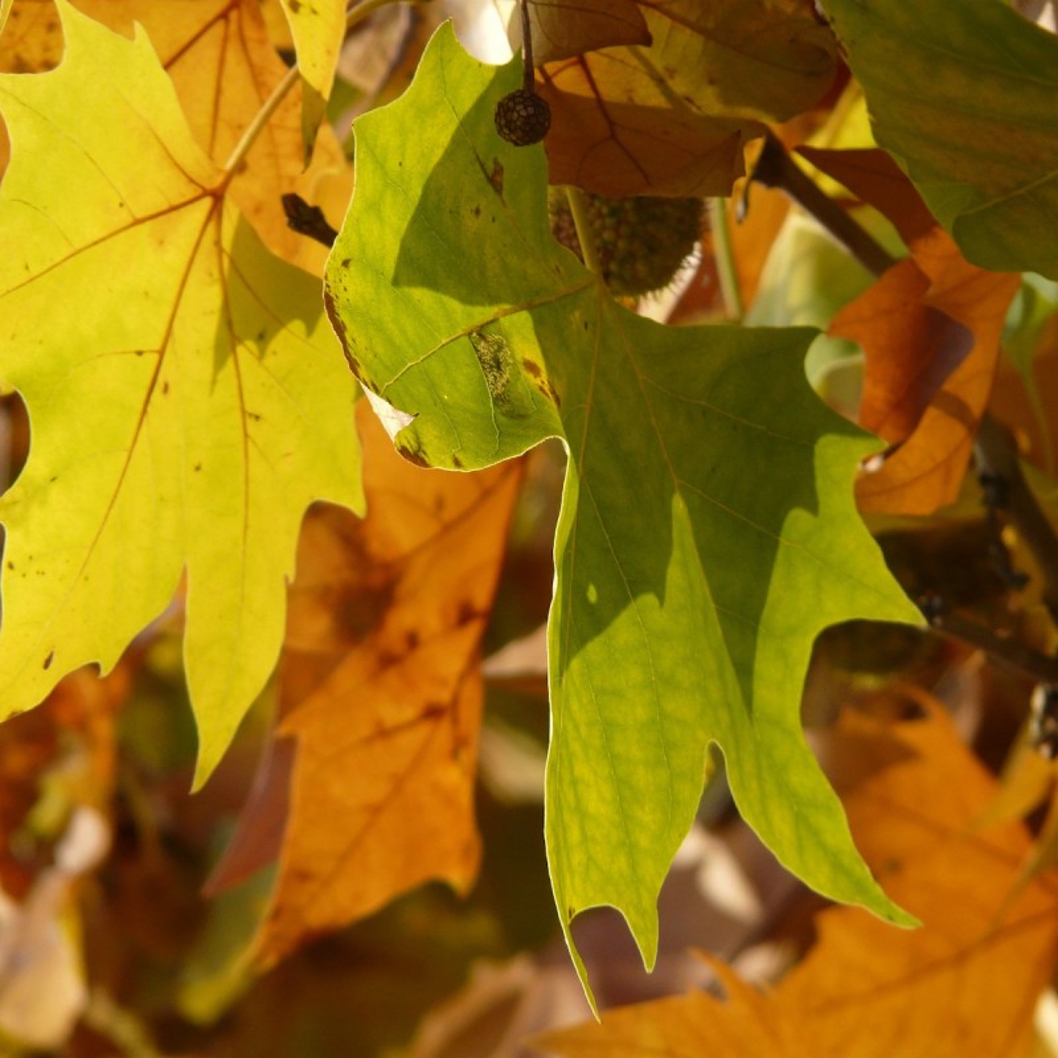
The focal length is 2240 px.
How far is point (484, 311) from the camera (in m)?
0.339
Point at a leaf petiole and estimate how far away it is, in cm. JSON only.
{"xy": [583, 229], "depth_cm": 38.1}
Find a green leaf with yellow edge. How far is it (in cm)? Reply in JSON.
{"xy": [643, 496], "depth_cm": 36.8}
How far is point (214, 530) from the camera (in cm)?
39.9
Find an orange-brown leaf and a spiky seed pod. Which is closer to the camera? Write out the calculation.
Orange-brown leaf: pixel (382, 692), depth ≈ 51.6 cm
Spiky seed pod: pixel (632, 237), depth ≈ 42.7 cm
Compare the depths: 42.7 < 51.6
Closer to the camera: spiky seed pod
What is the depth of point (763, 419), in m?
0.381
